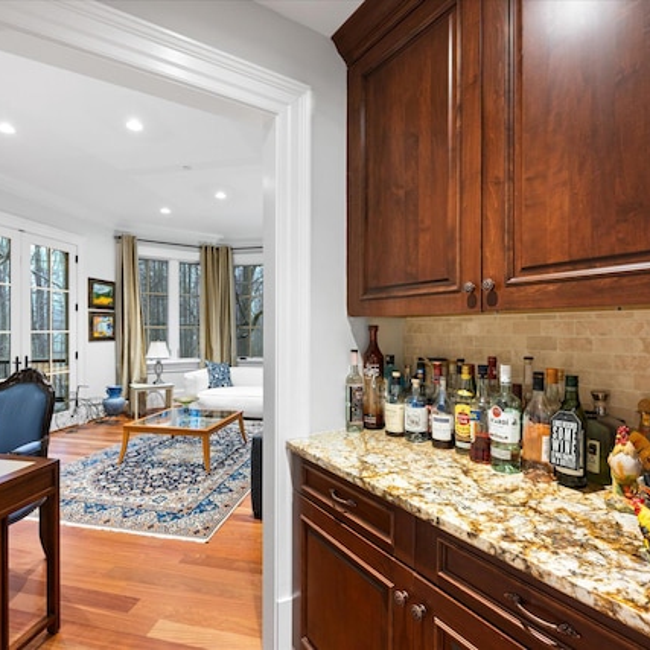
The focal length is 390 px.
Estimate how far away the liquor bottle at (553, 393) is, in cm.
116.2
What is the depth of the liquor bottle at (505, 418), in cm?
115.9
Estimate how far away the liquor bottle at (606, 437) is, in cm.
107.5
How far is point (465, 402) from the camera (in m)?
1.33
